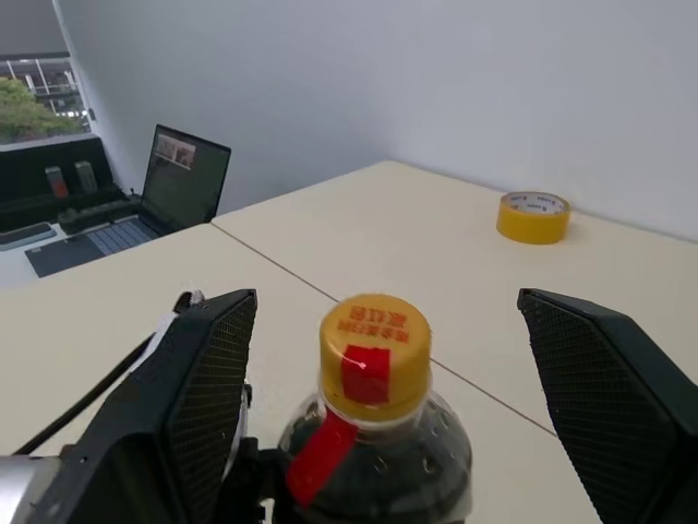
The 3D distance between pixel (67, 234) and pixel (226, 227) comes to 47.3 centimetres.
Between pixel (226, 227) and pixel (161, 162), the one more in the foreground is pixel (226, 227).
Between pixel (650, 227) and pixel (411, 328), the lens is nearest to pixel (411, 328).
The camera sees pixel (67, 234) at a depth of 84.3 centimetres.
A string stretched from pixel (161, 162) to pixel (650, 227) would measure 82.7 centimetres.
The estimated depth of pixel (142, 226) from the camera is 86.7 centimetres.
